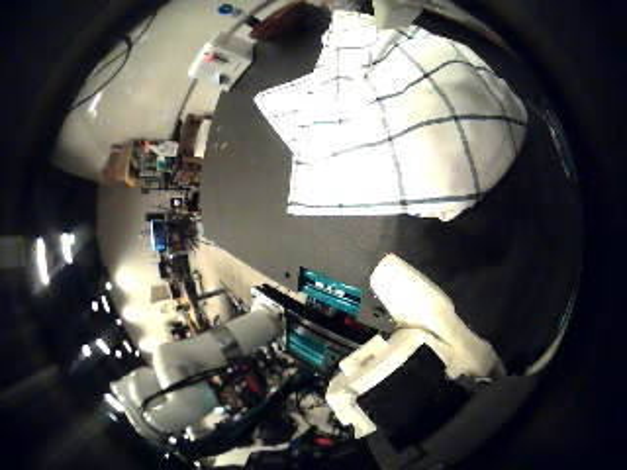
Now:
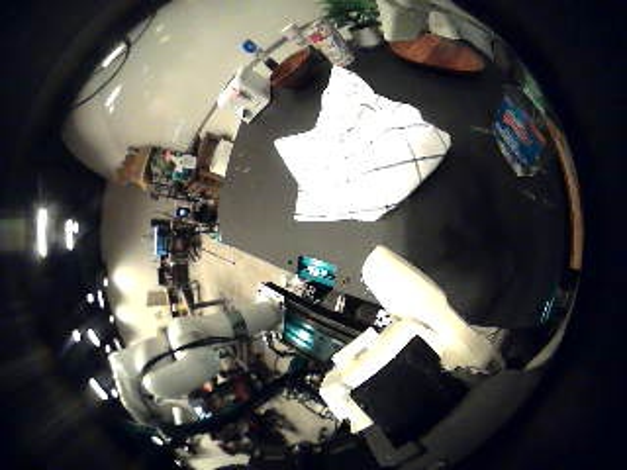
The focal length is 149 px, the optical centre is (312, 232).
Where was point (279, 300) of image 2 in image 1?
[278, 311]
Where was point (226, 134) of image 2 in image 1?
[210, 113]
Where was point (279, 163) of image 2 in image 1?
[264, 128]
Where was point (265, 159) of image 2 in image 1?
[247, 127]
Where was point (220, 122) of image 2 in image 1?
[202, 101]
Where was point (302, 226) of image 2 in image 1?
[301, 222]
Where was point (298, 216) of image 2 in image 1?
[295, 206]
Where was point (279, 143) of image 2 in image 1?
[261, 99]
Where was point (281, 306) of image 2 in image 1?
[281, 317]
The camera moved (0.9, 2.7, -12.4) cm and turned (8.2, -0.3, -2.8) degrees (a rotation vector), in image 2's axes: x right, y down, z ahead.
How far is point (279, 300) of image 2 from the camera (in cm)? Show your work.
Same point in image 1: (278, 311)
Lens distortion: too large to triangulate
Depth ≈ 43.9 cm
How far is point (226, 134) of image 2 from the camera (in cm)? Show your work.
Same point in image 1: (210, 113)
Lens distortion: too large to triangulate
Depth ≈ 110.6 cm
